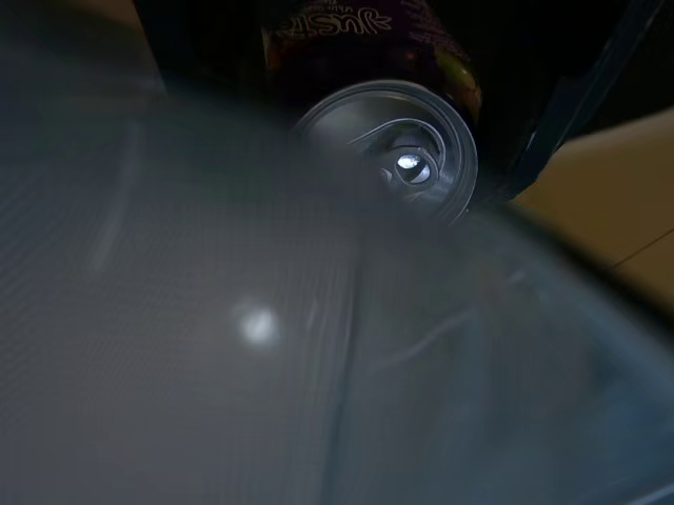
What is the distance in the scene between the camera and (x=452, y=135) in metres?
0.07

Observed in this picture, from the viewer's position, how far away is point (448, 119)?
0.234ft

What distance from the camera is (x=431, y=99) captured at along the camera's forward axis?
0.07m
